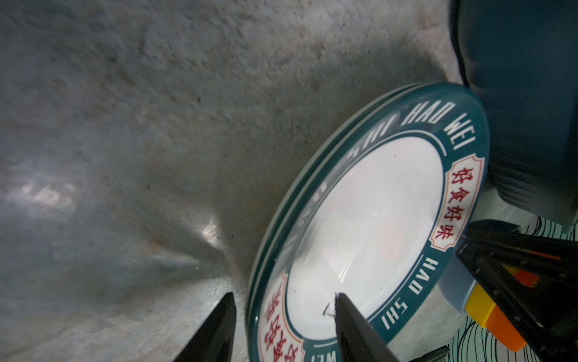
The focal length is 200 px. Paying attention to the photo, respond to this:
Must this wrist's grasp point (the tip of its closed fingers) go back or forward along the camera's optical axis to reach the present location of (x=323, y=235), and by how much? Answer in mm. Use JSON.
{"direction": "forward", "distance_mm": 19}

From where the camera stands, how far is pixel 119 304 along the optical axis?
0.277 ft

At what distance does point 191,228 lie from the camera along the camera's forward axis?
88mm

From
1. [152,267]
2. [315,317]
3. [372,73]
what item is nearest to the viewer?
[152,267]

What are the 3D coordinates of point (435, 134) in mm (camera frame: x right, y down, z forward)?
(88, -28, 118)

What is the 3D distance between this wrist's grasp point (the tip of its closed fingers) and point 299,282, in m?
0.023

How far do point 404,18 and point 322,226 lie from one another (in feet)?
0.358

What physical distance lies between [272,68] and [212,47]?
23mm

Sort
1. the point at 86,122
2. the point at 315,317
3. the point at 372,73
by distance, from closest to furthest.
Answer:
the point at 86,122, the point at 372,73, the point at 315,317

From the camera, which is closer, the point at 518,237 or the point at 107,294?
the point at 107,294

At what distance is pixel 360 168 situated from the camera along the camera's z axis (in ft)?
0.347

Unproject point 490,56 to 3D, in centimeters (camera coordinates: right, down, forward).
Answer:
(11.5, -6.7, 11.3)

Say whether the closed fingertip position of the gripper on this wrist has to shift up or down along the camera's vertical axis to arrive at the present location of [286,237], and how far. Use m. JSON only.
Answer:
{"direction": "up", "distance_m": 0.033}

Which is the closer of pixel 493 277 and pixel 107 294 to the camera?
pixel 107 294

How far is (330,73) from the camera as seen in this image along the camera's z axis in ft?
0.310

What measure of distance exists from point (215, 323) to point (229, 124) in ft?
0.228

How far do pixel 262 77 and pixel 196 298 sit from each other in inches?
4.01

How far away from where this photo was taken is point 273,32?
0.077 meters

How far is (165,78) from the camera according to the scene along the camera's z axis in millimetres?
66

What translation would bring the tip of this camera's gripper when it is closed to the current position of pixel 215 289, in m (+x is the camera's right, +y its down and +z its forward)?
(-0.035, -0.001, 0.012)

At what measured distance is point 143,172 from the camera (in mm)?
72

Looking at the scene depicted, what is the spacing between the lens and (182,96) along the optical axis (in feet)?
0.230

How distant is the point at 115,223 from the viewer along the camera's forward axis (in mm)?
73

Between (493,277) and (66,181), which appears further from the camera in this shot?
(493,277)

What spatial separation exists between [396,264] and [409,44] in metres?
0.151

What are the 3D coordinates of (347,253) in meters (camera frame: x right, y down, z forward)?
(0.041, 0.042, 0.134)

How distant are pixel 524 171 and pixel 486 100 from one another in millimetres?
91
